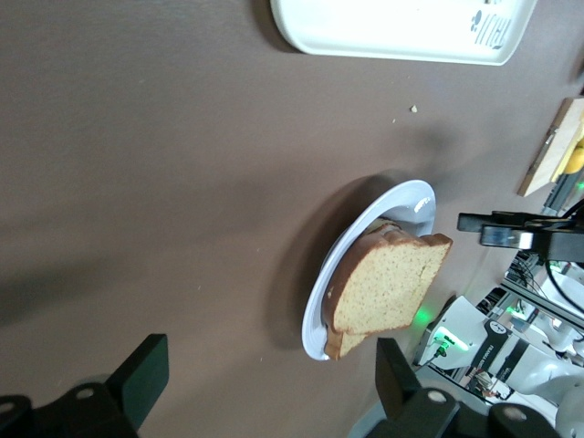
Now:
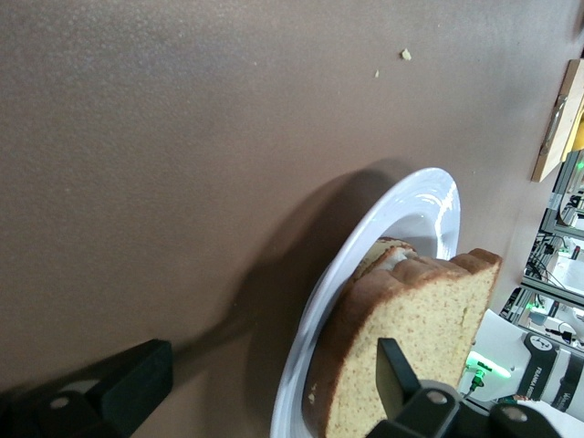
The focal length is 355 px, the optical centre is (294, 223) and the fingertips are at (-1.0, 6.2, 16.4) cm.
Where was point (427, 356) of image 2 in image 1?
[396, 288]
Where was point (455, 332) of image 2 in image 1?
[415, 280]
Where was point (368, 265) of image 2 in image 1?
[370, 231]
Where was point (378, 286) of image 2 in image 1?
[374, 240]
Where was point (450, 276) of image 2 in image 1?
[415, 243]
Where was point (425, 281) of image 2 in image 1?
[400, 243]
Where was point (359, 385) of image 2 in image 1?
[355, 292]
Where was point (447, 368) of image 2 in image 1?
[408, 302]
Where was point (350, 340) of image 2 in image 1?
[355, 265]
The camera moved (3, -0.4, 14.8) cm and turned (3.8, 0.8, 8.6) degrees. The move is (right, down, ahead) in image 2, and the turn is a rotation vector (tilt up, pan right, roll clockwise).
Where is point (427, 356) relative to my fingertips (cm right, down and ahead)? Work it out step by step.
Match in image 1: (396, 288)
Lens distortion: small
Corrected for the turn = (396, 288) rotated by (-3.8, -0.8, -8.6) degrees = (402, 296)
Parallax in y = 296 − 356 = -60 px
Pixels from centre = 296 − 223 = 73 px
Depth = (focal length × move down − pixels from centre × move ahead) / parallax = (355 × (-0.4) − 73 × 14.8) / (-60) = (-142 − 1080.4) / (-60) = -1222.4 / (-60) = 20.4 cm
Right of the camera = (x − centre x) × depth / focal length = (427 − 294) × 20.4 / 355 = 7.6 cm
Down from the camera = (y − centre y) × depth / focal length = (356 − 223) × 20.4 / 355 = 7.6 cm
Offset = (right, down, depth) − fingertips = (7.6, 7.6, 20.4) − (-1.0, 6.2, 16.4) = (8.6, 1.4, 4.0) cm
Between the fingers? no
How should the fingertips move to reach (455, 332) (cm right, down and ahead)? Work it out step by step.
Match in image 1: (415, 280)
Lens distortion: small
Corrected for the turn = (415, 280) rotated by (-3.8, -0.8, -8.6) degrees = (420, 285)
Parallax in y = 285 − 332 = -47 px
Pixels from centre = 285 − 223 = 62 px
Depth = (focal length × move down − pixels from centre × move ahead) / parallax = (355 × (-0.4) − 62 × 14.8) / (-47) = (-142 − 917.6) / (-47) = -1059.6 / (-47) = 22.5 cm
Right of the camera = (x − centre x) × depth / focal length = (455 − 294) × 22.5 / 355 = 10.2 cm
Down from the camera = (y − centre y) × depth / focal length = (332 − 223) × 22.5 / 355 = 6.9 cm
Offset = (right, down, depth) − fingertips = (10.2, 6.9, 22.5) − (-1.0, 6.2, 16.4) = (11.2, 0.7, 6.1) cm
Between the fingers? no
